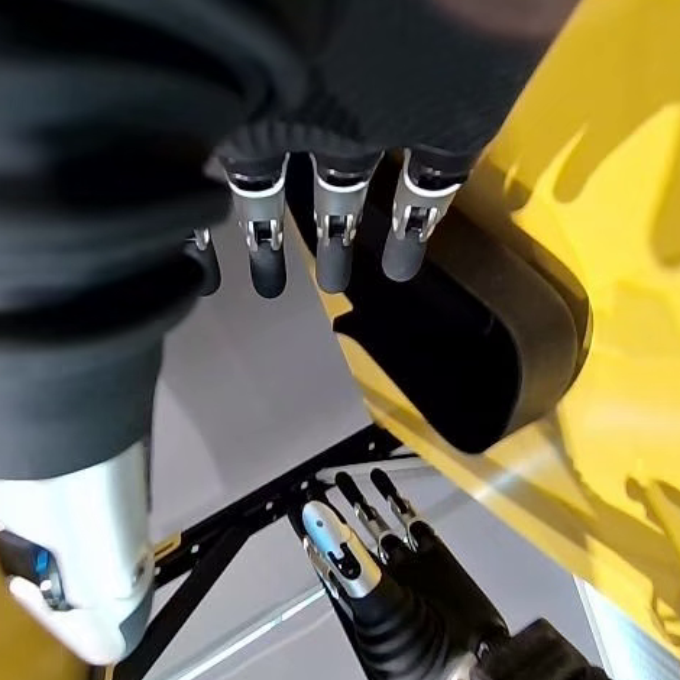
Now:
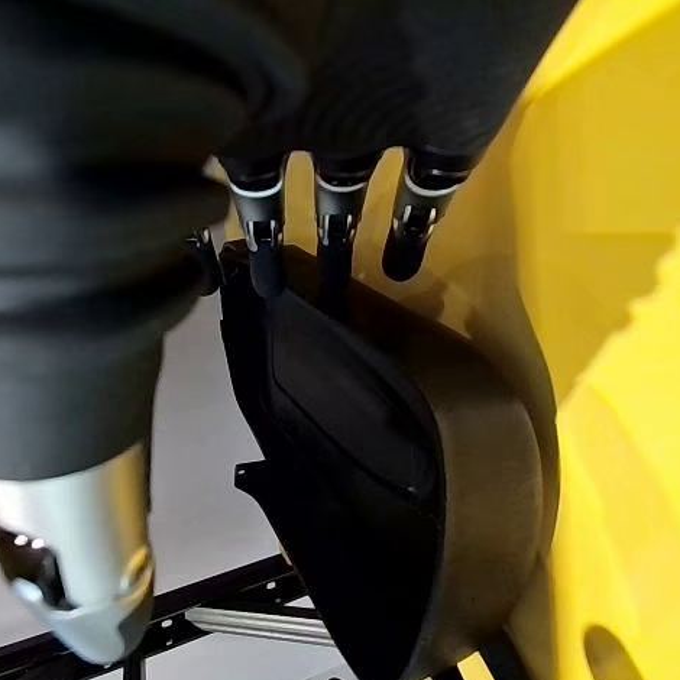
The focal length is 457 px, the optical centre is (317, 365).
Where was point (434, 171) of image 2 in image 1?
on the gripper
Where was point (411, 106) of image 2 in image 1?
on the gripper
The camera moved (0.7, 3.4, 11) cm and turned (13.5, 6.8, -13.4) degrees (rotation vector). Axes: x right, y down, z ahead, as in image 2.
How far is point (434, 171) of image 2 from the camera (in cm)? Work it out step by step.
Same point in image 1: it moves with the camera, so can't triangulate
Depth by eye ≈ 10.2 cm
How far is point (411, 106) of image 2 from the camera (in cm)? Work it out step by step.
Same point in image 1: it moves with the camera, so can't triangulate
Depth by eye ≈ 7.1 cm
